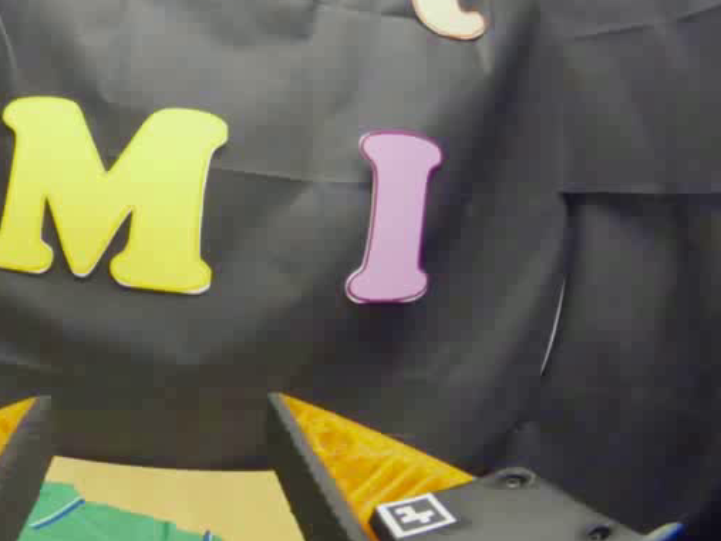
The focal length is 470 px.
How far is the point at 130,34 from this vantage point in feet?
1.83

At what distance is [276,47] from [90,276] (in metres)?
0.52

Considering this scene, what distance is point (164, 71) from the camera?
23.07 inches

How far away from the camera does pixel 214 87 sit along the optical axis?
24.48 inches

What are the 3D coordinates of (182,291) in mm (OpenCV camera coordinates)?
(-252, 37, 619)

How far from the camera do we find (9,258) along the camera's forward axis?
0.50 m

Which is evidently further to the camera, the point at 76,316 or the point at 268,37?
the point at 268,37

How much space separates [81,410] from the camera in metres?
0.58

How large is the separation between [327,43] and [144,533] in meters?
0.90

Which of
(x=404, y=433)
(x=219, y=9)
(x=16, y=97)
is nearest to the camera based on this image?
(x=16, y=97)

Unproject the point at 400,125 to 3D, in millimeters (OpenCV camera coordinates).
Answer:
(82, -267, 751)

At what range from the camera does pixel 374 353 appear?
76.1cm

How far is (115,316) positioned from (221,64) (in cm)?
47.4

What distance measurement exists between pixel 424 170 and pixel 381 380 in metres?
0.40

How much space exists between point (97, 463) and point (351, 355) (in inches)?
17.85

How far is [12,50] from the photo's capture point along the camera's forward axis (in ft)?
1.53

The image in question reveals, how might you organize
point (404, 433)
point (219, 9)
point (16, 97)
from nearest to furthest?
point (16, 97) < point (219, 9) < point (404, 433)

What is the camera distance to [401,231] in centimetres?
74.9

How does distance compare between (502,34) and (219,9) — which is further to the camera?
(502,34)

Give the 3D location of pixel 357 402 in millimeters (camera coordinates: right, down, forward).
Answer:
(12, 252, 767)

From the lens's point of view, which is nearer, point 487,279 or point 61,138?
point 61,138

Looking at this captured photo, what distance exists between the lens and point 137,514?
1.615 ft

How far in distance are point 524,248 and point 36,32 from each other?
0.96 metres
